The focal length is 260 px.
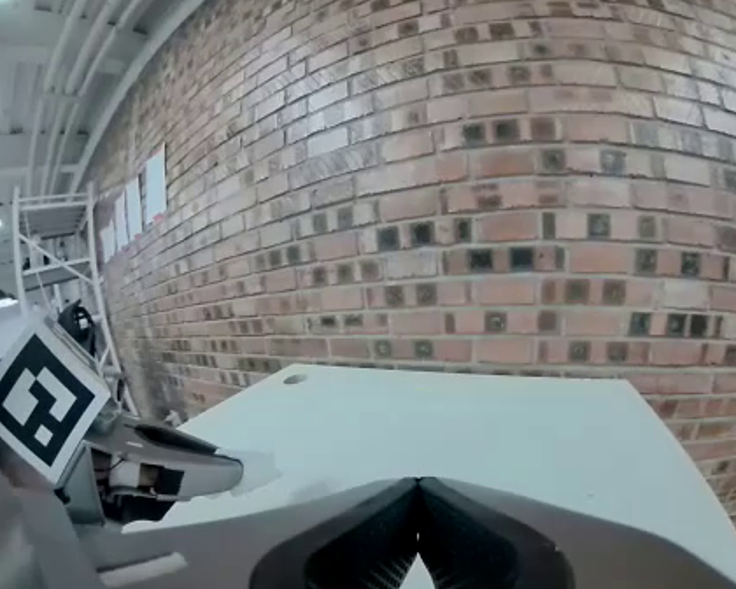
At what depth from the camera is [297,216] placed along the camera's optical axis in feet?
2.18

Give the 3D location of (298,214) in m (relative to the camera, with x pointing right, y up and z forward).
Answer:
(-0.171, 0.196, 0.661)

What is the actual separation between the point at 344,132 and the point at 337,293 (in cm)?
36.7

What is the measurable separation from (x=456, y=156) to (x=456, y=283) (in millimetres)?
245

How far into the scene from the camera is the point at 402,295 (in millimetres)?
557

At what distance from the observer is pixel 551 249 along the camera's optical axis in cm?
41.0

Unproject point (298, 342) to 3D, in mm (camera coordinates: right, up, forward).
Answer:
(-190, -127, 715)

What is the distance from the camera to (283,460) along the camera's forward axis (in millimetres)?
309

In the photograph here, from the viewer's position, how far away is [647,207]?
1.028 ft

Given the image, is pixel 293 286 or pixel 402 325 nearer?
pixel 402 325

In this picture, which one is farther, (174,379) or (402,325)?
(174,379)

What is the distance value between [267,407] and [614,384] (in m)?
0.66

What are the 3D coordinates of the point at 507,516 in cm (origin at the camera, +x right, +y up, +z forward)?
(3.9, -6.4, 5.3)

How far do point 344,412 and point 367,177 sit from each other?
18.53 inches

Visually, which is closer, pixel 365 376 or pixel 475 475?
pixel 475 475

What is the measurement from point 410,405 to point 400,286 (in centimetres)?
25.2

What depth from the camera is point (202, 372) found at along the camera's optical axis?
100.6cm

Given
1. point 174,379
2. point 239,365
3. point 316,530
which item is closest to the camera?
point 316,530

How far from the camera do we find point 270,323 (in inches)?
29.77

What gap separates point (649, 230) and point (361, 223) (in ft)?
1.86

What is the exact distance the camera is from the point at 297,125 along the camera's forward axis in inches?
25.09

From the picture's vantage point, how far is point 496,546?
0.04 m

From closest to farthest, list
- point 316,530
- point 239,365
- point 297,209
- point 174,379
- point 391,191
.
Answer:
point 316,530 → point 391,191 → point 297,209 → point 239,365 → point 174,379
